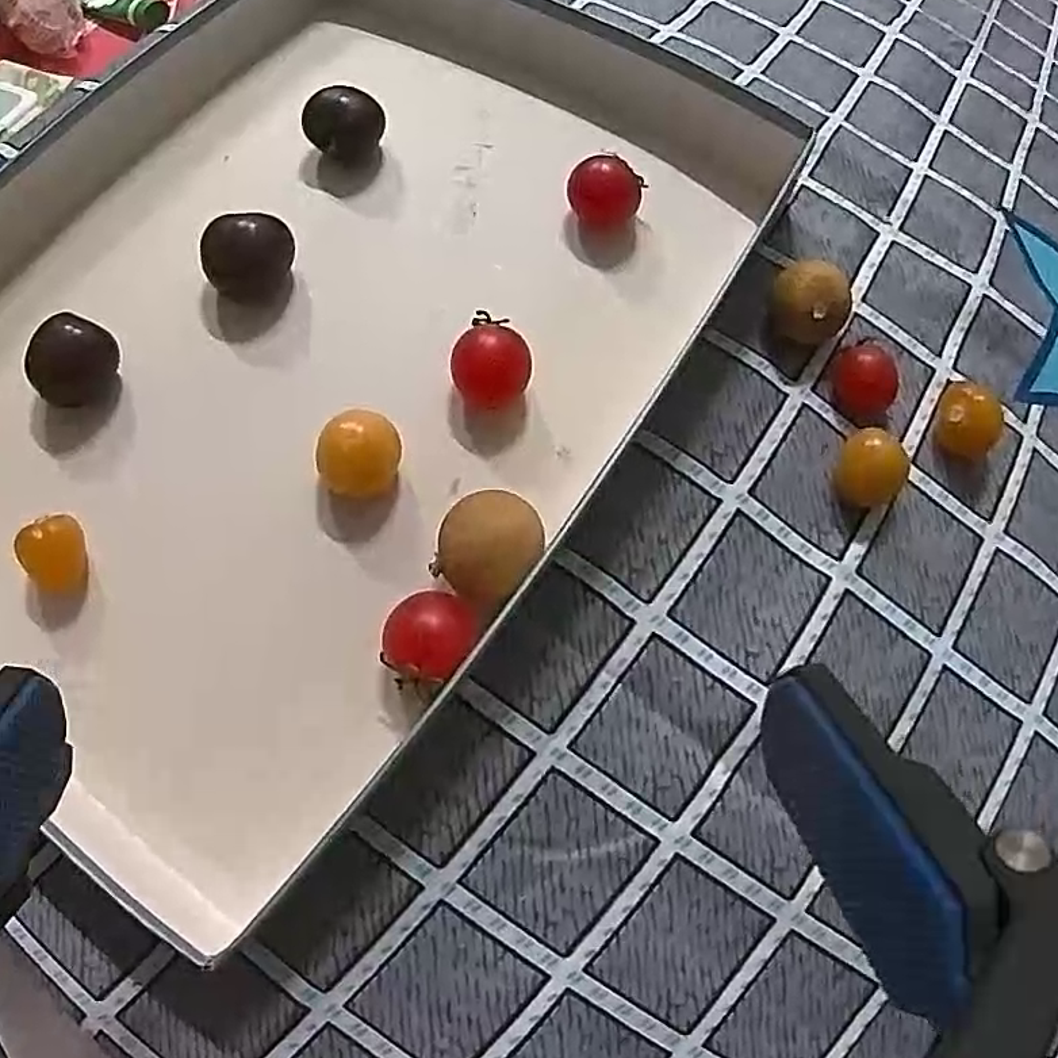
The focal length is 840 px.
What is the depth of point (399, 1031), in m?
0.163
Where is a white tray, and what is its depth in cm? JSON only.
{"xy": [238, 713], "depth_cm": 19.8}
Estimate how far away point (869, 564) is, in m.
0.207
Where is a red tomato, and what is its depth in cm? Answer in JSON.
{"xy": [494, 365], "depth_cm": 21.7}
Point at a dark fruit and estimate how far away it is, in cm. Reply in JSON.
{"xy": [73, 360], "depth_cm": 22.1}
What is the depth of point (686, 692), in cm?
19.6
